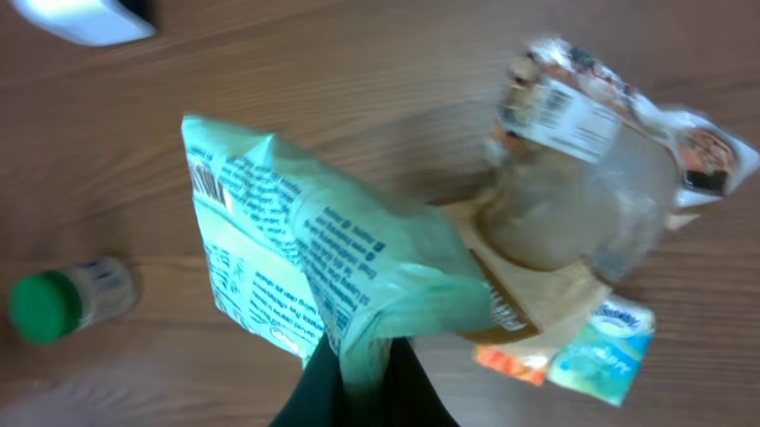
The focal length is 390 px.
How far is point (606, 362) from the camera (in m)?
0.267
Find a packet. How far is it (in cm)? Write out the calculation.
Location: (595, 365)
Endpoints: (583, 393), (625, 299)
Span in the image = √((625 − 583)² + (393 − 299)²) = 103 px
True span ≈ 7.5 cm
Depth = focal length × true span ÷ span in the image = 390 × 7.5 ÷ 103 = 28.4 cm
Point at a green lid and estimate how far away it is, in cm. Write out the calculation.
Location: (45, 303)
Endpoints: (34, 276), (55, 340)
Span in the image = √((55 − 34)² + (340 − 276)²) = 67 px
True span ≈ 6.3 cm
Depth = focal length × true span ÷ span in the image = 390 × 6.3 ÷ 67 = 36.7 cm
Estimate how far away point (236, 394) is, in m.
0.410
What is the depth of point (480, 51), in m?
0.289
